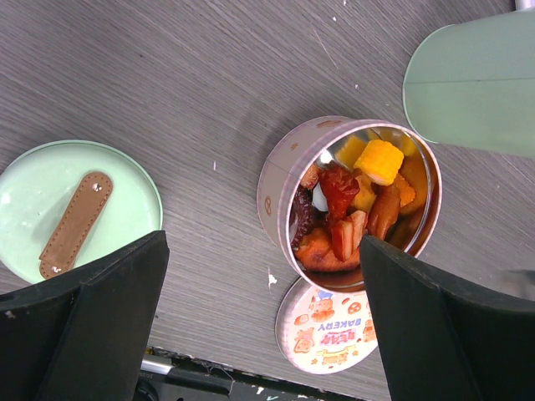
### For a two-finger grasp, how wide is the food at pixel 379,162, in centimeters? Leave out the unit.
3.3

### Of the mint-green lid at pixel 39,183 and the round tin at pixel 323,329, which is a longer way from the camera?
round tin

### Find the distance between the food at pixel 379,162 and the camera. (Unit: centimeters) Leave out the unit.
26.6

